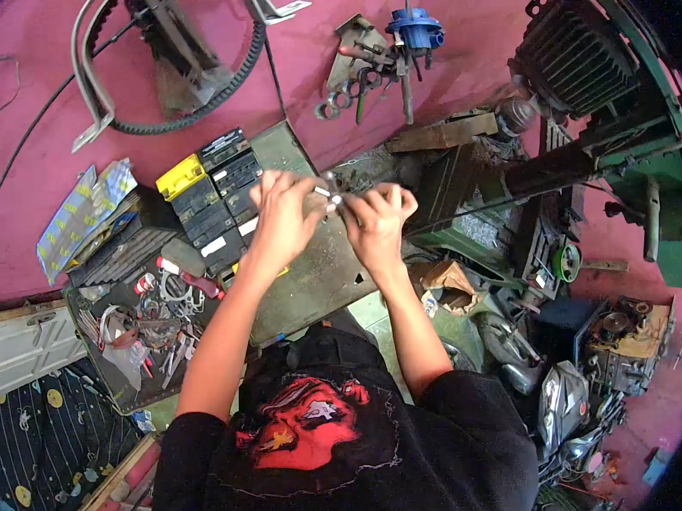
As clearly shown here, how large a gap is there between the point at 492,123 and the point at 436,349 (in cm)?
115.8

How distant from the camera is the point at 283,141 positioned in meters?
0.626

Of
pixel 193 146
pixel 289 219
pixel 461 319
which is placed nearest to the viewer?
pixel 289 219

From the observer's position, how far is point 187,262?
576mm

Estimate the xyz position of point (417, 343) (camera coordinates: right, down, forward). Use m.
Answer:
(0.120, 0.135, 0.383)

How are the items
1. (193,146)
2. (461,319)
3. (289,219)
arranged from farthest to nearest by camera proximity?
(461,319)
(193,146)
(289,219)

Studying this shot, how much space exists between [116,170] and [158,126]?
0.462ft

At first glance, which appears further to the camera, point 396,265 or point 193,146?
point 193,146

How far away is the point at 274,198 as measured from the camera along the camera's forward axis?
322 millimetres

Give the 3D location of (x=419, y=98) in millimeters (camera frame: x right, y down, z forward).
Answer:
(328, -630, 900)

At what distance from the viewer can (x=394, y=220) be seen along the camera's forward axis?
1.164ft

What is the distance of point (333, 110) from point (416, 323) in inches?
16.24

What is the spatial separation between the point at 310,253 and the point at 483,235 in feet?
2.190

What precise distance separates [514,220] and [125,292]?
131.9 cm

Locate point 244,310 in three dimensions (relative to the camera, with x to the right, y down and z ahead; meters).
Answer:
(-0.119, 0.069, 0.311)

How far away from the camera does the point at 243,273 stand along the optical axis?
313 mm

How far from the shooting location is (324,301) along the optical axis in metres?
0.642

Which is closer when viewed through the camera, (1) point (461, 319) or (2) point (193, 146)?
(2) point (193, 146)

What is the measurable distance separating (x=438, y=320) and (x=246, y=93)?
148.6cm

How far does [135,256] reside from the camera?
52.6cm

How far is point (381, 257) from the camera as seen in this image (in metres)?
0.371

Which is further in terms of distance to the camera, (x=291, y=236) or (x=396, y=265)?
(x=396, y=265)

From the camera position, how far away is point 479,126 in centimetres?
100.2
